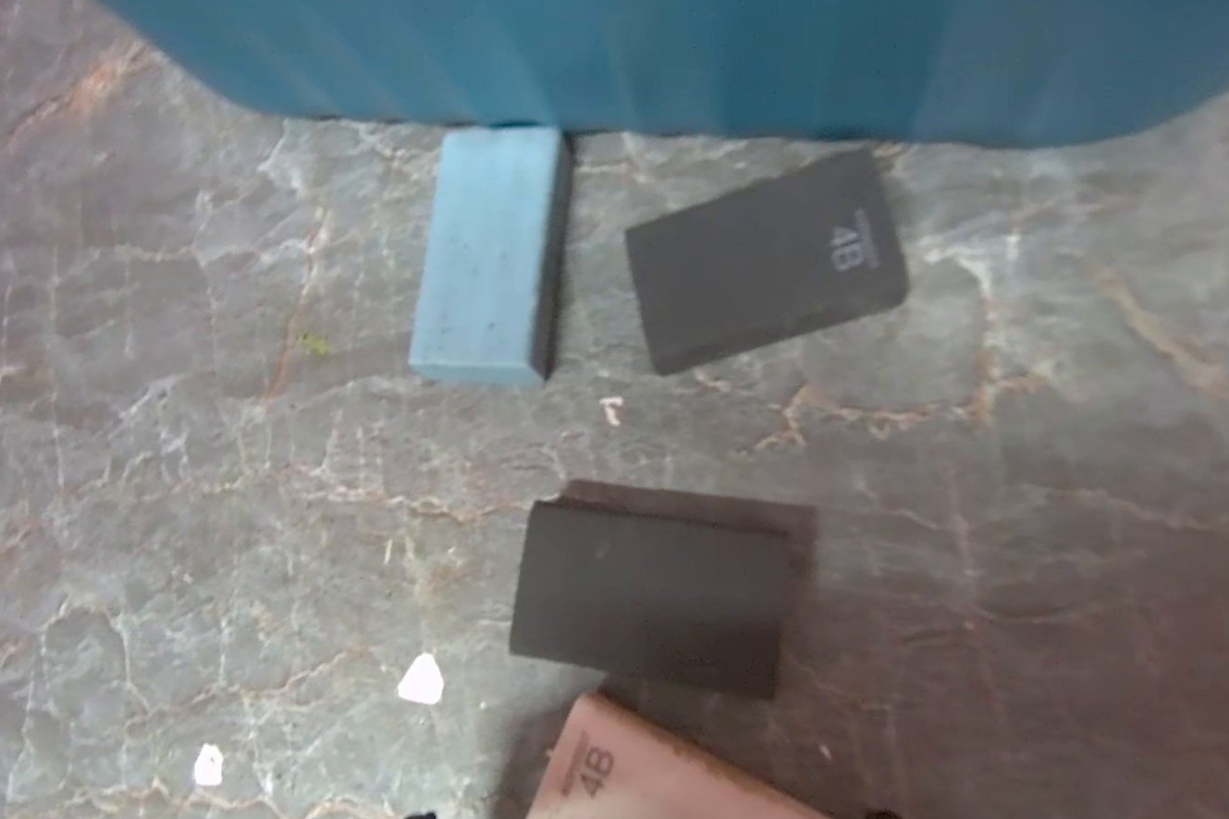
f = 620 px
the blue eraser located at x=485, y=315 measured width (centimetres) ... 2.6
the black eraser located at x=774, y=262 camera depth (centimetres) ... 10.5
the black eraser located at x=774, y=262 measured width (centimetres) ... 2.5
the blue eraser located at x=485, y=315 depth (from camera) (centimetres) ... 11.4
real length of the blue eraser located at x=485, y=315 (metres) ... 0.046
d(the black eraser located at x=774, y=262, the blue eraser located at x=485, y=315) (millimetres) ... 52
